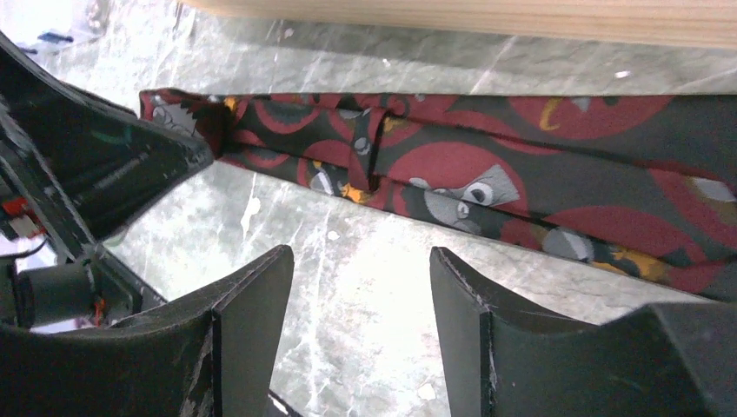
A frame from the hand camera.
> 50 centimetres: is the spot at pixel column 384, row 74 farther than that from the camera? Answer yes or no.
no
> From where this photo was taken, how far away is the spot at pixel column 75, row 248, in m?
0.156 metres
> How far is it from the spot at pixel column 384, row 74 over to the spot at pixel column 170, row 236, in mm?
264 millimetres
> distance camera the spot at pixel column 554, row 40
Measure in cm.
16.7 centimetres
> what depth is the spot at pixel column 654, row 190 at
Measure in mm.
141 millimetres
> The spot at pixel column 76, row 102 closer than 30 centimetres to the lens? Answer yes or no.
yes
